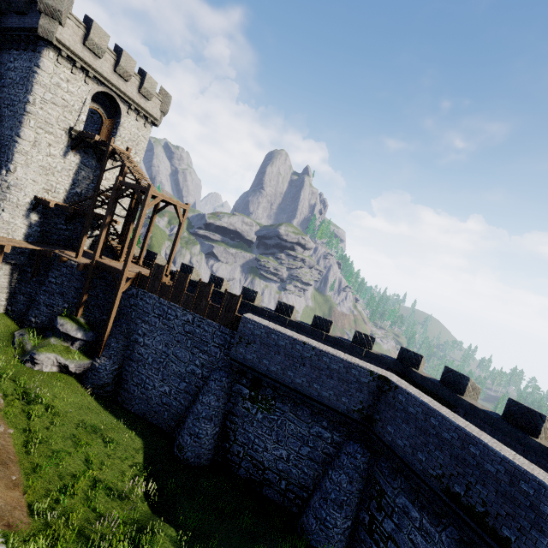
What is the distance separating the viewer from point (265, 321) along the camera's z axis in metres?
16.1

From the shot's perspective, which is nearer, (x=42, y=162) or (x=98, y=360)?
(x=98, y=360)

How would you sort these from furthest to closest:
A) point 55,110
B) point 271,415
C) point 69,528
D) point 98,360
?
point 55,110 > point 98,360 > point 271,415 > point 69,528

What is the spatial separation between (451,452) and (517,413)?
15.1 ft

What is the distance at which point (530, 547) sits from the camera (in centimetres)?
772

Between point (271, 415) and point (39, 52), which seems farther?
point (39, 52)

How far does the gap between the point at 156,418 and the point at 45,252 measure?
14.5 meters

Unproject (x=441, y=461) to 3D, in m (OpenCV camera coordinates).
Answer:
(6.23, 6.96, 10.20)

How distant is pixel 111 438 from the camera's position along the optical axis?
1487 centimetres

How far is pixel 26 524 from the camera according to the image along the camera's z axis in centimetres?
905

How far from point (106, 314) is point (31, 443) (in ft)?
29.9

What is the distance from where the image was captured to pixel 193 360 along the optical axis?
17.5 m

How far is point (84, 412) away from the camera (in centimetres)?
1589

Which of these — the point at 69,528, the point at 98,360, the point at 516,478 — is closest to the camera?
the point at 516,478

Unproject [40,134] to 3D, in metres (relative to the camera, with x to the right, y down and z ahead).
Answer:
(-17.08, -10.25, 20.06)

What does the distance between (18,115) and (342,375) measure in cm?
2758

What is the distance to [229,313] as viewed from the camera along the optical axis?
16.8 meters

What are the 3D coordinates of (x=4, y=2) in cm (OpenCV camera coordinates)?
(-1906, -1918, 1939)

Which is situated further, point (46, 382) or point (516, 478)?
point (46, 382)

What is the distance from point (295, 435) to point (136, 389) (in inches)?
446

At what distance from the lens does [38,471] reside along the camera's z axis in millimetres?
11164

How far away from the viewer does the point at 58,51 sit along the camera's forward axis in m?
19.5

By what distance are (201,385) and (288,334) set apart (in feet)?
22.4
